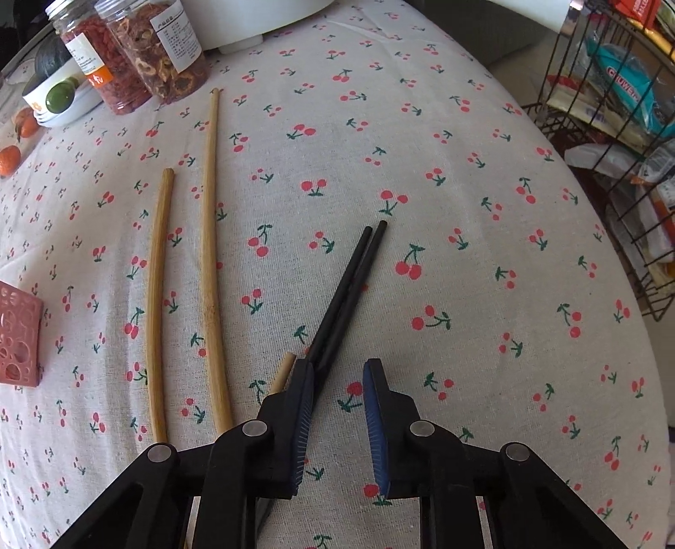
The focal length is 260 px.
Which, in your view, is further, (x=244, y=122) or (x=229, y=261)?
(x=244, y=122)

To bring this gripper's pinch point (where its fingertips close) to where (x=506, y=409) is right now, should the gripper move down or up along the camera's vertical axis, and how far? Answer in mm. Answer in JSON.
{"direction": "down", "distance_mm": 19}

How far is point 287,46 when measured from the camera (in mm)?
216

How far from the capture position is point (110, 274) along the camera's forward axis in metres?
0.157

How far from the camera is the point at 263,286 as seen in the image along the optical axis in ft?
0.484

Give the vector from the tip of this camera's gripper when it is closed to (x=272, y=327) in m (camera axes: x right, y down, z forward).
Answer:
(-0.032, -0.017, 0.011)

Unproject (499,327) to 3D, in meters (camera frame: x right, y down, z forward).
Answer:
(0.074, 0.020, 0.130)

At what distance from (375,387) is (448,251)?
0.078 metres

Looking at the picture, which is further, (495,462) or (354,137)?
(354,137)

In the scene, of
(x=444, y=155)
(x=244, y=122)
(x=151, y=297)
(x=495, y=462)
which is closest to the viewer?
(x=495, y=462)

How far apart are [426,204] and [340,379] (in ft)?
0.317

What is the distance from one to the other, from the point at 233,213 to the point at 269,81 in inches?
4.78

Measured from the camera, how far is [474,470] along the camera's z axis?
6.7 cm

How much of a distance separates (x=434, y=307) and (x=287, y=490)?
10.0 cm

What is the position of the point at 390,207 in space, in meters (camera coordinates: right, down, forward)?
(0.026, -0.039, 0.156)

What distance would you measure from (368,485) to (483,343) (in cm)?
8.1

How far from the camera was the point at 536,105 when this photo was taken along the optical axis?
28.3cm

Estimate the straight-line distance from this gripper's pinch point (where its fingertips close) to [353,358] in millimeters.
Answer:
7

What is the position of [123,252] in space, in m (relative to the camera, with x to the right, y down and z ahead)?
(-0.135, -0.020, 0.162)

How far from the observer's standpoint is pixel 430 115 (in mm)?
176

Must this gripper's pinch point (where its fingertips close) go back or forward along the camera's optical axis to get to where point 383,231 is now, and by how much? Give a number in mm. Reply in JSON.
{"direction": "forward", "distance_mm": 22}

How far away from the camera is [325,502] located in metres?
0.112

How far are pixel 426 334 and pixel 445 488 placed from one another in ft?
0.264

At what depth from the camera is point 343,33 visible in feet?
0.713

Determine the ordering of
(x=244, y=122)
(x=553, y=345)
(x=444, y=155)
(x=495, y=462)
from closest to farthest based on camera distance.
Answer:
1. (x=495, y=462)
2. (x=553, y=345)
3. (x=444, y=155)
4. (x=244, y=122)

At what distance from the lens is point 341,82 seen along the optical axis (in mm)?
192

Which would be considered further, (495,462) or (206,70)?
(206,70)
